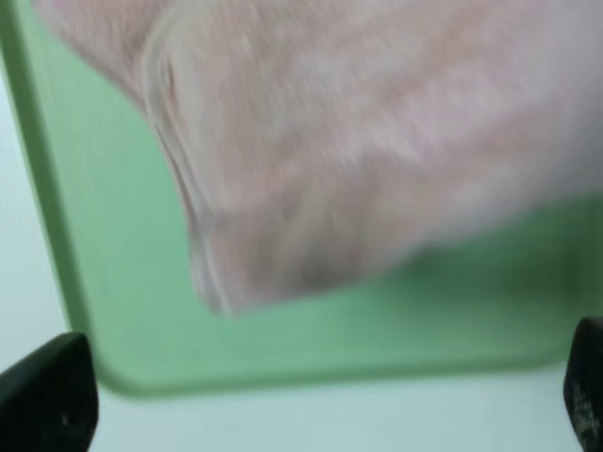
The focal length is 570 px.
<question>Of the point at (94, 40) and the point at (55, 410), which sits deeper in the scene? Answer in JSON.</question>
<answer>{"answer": "point at (94, 40)"}</answer>
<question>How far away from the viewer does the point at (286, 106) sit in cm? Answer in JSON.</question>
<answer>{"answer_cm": 26.2}</answer>
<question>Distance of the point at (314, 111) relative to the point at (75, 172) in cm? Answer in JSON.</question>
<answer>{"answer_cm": 12.0}</answer>
